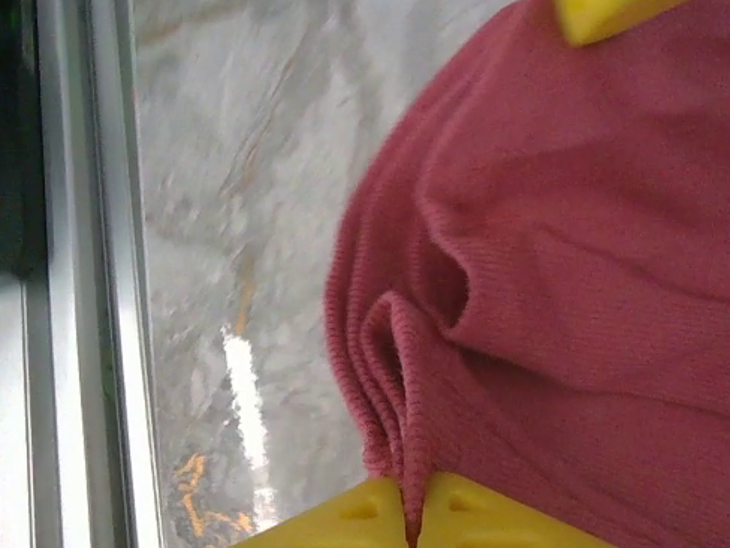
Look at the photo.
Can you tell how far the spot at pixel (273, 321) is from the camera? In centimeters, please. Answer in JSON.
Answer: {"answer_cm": 18.1}
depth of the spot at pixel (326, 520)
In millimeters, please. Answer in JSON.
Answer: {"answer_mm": 76}
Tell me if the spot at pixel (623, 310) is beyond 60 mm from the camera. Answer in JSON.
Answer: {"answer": true}
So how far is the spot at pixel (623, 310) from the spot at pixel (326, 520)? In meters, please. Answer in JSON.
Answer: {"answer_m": 0.105}
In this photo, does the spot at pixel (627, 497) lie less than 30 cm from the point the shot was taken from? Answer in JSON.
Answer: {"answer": true}
